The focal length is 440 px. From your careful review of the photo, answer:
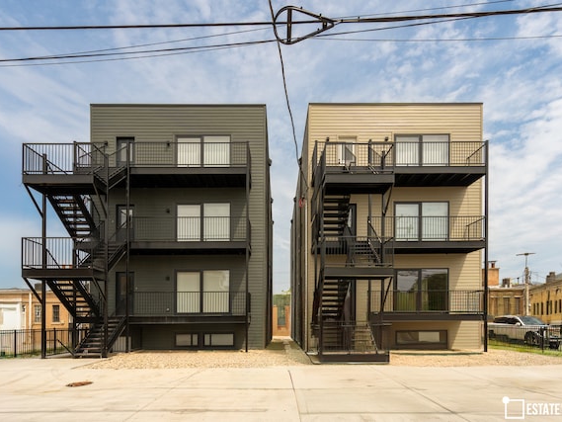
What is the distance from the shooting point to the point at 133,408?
27.7 ft

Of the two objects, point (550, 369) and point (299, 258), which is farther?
point (299, 258)

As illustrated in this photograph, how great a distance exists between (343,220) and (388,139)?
4876 millimetres

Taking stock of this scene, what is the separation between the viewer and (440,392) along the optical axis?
32.5 ft

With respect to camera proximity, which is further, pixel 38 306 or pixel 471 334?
pixel 38 306

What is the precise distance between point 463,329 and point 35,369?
55.5 ft

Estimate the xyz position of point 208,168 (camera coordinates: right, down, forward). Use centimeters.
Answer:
(-299, -176, 1810)

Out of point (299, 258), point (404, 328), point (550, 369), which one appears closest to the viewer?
point (550, 369)

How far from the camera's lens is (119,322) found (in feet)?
57.7

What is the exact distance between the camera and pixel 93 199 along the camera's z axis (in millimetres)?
19698

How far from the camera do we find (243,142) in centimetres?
1825

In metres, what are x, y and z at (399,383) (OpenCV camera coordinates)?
(2.99, 4.36, 11.00)

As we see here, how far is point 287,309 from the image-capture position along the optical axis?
140 ft

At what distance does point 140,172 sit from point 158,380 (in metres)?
9.52

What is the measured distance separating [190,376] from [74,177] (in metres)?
9.24

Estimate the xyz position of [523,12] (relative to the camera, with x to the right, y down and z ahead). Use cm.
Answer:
(434, -354, 778)

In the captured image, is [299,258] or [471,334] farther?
[299,258]

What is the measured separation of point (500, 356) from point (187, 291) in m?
13.1

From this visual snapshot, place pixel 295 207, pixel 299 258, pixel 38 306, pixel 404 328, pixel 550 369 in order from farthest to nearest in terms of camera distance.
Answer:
1. pixel 38 306
2. pixel 295 207
3. pixel 299 258
4. pixel 404 328
5. pixel 550 369

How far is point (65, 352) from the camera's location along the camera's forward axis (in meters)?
18.9

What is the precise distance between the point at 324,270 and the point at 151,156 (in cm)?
988

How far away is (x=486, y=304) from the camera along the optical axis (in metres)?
17.6

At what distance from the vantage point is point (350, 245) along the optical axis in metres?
16.4
